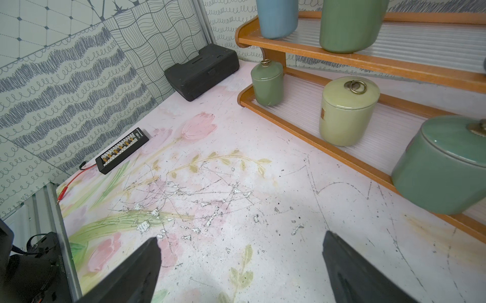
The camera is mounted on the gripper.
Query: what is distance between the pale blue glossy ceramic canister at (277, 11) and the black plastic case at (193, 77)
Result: 12.9 inches
